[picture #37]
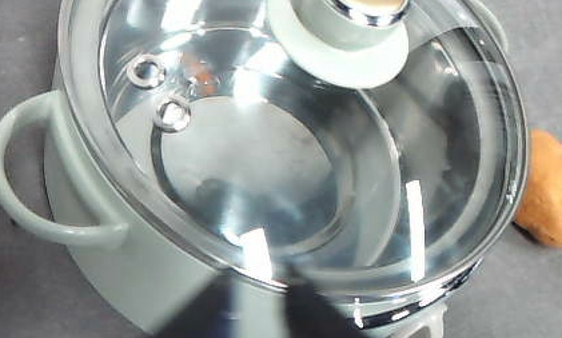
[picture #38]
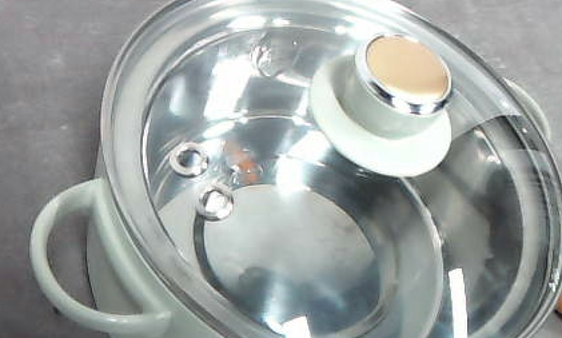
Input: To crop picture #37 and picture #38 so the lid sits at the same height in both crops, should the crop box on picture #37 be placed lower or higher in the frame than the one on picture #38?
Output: higher
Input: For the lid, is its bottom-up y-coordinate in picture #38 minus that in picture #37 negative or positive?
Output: negative
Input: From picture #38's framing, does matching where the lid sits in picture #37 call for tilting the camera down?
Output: yes
